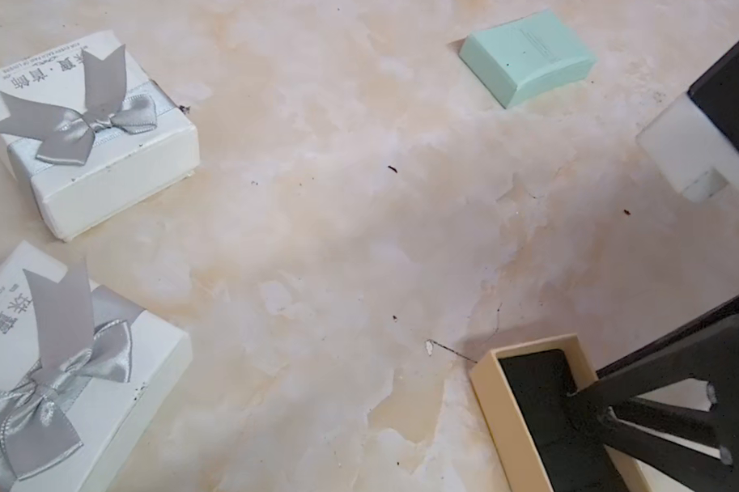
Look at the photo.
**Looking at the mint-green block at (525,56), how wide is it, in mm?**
Roughly 51 millimetres

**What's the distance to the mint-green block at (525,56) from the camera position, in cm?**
Roughly 35.3 centimetres

